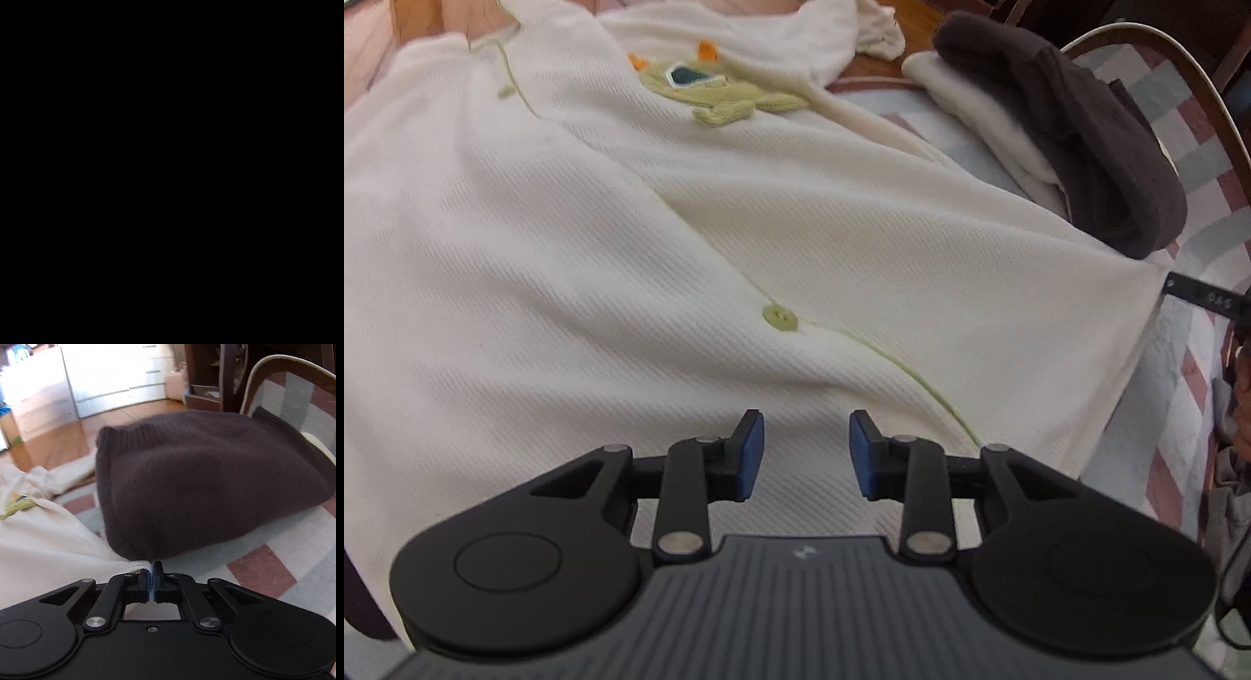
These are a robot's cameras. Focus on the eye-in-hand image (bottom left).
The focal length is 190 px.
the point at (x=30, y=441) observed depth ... 110.5 cm
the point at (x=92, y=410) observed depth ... 122.6 cm
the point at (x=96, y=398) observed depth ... 118.5 cm
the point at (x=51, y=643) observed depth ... 3.8 cm
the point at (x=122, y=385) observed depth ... 121.2 cm
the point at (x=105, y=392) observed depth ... 119.2 cm
